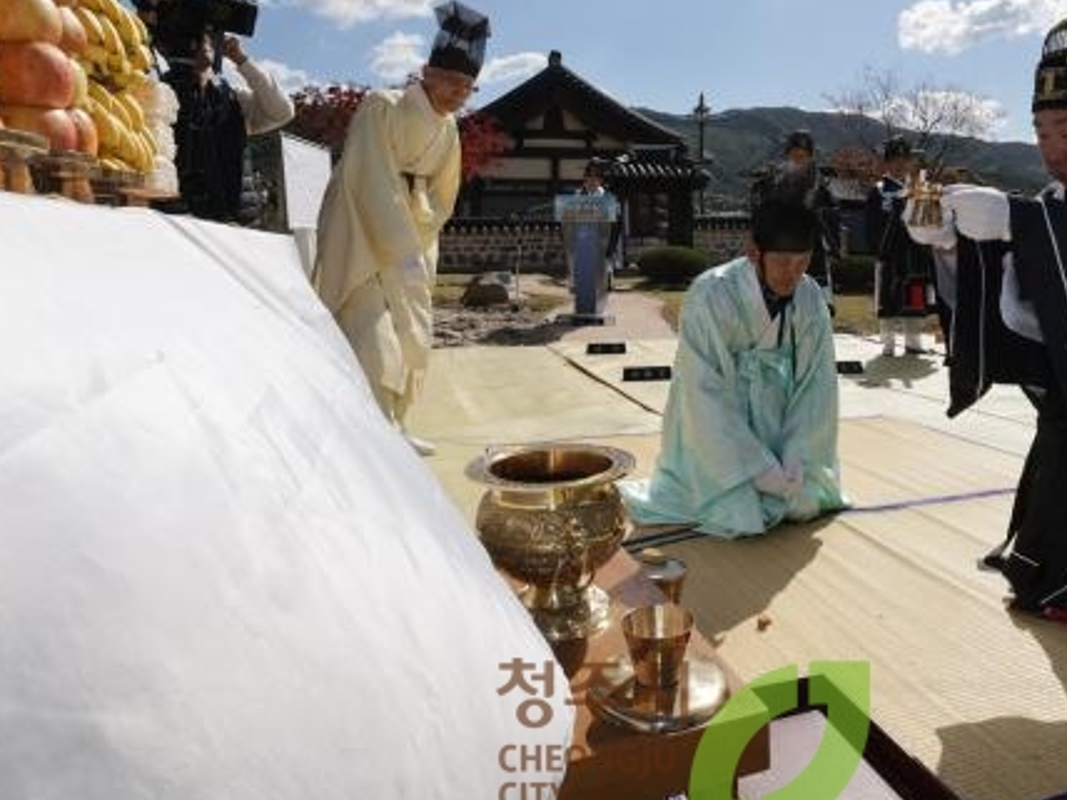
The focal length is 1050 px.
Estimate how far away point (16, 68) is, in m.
1.693
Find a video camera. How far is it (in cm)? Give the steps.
Pixel: (193, 8)
Endpoints: (135, 6), (255, 11)
Size in pixels = √((255 - 135)² + (11 - 6)²) = 120 px
Real size ≈ 37.3 cm
Distance = focal length · real size / size in pixels = 1050 · 37.3 / 120 = 326.4 cm
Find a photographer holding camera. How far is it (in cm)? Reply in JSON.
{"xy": [200, 83], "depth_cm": 334.9}
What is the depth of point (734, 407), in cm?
286.4
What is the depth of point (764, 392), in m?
2.946
